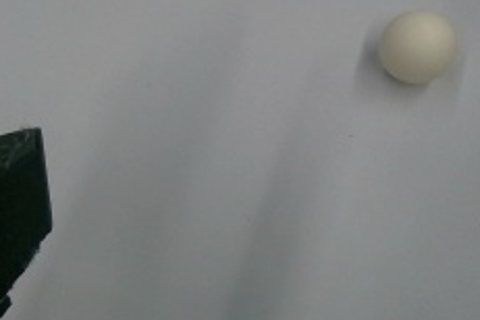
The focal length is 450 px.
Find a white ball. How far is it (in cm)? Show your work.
Position in the image: (420, 40)
Opposite edges: (391, 73), (445, 18)
Span in the image = sqrt((445 - 391)**2 + (73 - 18)**2) = 77 px
Real span ~ 3.9 cm
Distance = focal length * real span / span in the image = 450 * 3.9 / 77 = 22.8 cm
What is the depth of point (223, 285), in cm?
23.5
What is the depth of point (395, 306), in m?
0.220
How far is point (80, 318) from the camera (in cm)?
23.9
